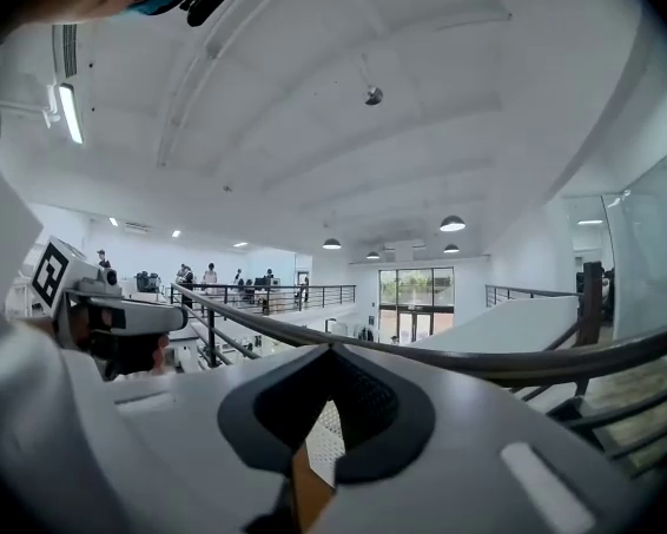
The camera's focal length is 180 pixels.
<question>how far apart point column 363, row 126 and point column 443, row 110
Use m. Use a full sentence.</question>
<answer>The Euclidean distance from point column 363, row 126 to point column 443, row 110 measures 1.31 m.</answer>
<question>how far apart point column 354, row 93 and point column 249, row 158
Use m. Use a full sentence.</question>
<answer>The Euclidean distance from point column 354, row 93 to point column 249, row 158 measures 2.40 m.</answer>
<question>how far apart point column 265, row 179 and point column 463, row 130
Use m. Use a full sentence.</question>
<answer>The Euclidean distance from point column 265, row 179 to point column 463, row 130 measures 4.29 m.</answer>
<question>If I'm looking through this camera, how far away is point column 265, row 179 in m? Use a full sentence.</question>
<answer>Looking through the camera, point column 265, row 179 is about 3.90 m away.</answer>
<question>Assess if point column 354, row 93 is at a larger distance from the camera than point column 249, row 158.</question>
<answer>nope</answer>
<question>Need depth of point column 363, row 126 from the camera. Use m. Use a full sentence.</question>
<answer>Seen from the camera, point column 363, row 126 lies at a depth of 2.41 m.</answer>
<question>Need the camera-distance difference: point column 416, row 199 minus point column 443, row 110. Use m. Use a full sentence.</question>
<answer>Point column 416, row 199 is more remote from the camera than point column 443, row 110 by 2.60 m.</answer>
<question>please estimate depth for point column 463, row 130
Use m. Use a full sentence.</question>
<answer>Judging by eye, point column 463, row 130 is 2.08 m from the camera.</answer>
